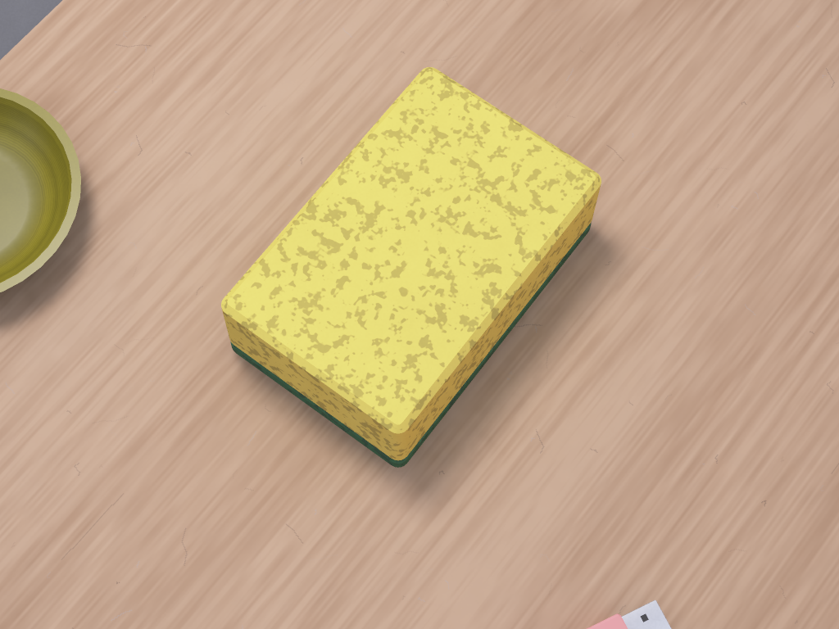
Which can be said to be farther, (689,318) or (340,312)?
(689,318)

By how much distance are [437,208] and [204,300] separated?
3.26 inches

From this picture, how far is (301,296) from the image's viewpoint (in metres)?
0.475

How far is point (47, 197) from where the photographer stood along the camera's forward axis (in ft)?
1.704

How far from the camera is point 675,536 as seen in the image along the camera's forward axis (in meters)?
0.484

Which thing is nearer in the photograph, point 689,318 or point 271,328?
point 271,328

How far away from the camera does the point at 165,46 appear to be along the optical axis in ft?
1.799

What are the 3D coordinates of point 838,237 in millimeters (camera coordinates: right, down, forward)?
(136, -25, 523)

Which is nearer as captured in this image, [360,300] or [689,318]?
[360,300]

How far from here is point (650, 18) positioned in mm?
555

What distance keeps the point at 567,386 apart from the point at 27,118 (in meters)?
0.194

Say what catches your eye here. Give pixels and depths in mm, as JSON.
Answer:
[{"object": "sponge", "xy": [411, 264], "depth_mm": 479}]

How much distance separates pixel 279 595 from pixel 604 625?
0.095m

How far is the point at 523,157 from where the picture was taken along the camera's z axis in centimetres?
49.3

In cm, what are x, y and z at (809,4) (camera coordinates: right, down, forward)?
(13.5, -10.7, 55.8)

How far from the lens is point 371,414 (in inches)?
18.19

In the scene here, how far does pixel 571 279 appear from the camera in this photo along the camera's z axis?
51.6 cm

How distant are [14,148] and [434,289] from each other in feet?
0.503
